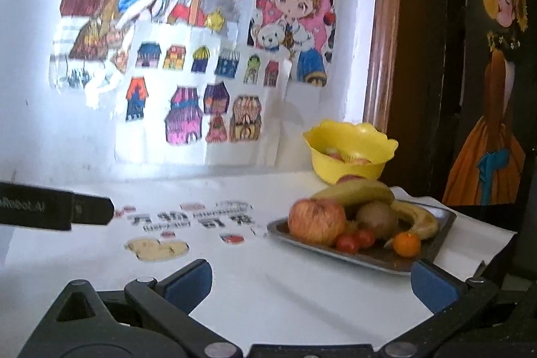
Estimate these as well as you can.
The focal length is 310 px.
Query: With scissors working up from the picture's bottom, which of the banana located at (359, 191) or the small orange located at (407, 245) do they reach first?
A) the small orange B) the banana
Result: A) the small orange
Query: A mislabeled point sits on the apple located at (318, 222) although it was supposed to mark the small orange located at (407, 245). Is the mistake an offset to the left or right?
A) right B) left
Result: B) left
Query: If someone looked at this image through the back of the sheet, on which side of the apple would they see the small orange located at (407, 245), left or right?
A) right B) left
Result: B) left
